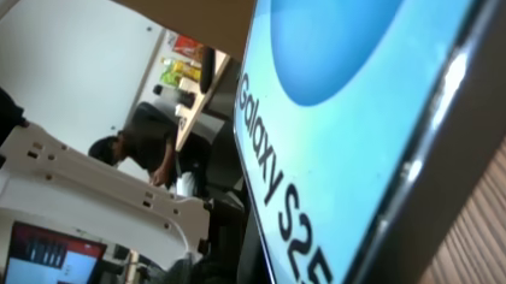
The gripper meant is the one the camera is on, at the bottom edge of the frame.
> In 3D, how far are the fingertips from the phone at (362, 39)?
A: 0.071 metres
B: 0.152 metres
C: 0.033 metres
A
